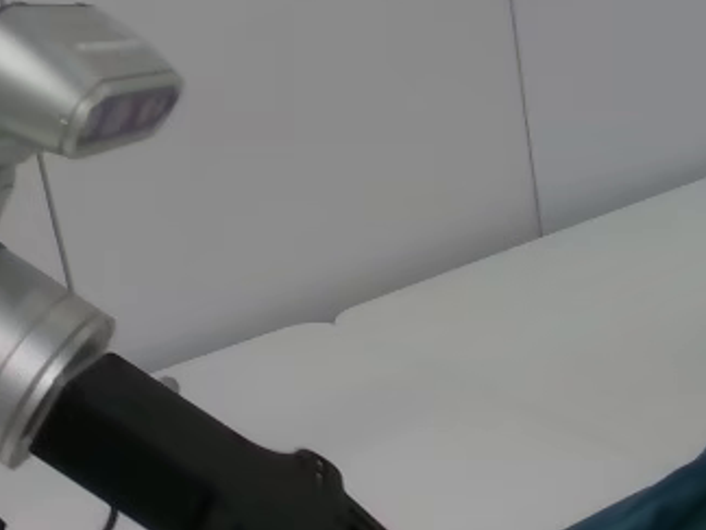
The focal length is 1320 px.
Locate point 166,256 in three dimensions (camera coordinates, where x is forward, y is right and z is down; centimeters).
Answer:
(89.7, -12.7, -0.6)

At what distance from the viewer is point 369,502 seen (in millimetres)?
676

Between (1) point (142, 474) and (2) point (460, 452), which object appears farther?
(2) point (460, 452)

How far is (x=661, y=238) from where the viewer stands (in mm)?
1020

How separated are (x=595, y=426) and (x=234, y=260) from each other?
0.309 meters

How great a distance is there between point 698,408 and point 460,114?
35.4cm

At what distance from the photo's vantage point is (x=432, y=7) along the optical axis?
3.164 feet

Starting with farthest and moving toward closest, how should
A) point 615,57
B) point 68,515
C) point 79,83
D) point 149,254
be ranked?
point 615,57, point 149,254, point 68,515, point 79,83

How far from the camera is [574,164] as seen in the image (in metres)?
1.079

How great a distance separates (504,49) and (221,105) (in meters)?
0.244

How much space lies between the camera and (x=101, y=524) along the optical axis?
2.297 ft

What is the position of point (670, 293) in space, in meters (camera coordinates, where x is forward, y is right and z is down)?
(0.906, 0.214, 0.019)

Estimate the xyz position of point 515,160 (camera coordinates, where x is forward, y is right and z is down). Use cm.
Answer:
(104.4, 12.8, -8.3)

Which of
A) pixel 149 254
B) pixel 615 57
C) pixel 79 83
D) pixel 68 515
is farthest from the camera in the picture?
pixel 615 57

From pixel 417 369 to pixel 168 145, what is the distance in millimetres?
223

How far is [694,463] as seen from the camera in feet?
2.064

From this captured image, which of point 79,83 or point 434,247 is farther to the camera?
point 434,247

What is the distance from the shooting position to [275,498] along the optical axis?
452mm

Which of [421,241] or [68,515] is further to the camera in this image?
[421,241]

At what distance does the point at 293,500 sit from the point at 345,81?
53.0cm

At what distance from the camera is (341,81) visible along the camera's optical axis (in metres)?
0.938

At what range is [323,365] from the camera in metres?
0.871

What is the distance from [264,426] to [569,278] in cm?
29.0
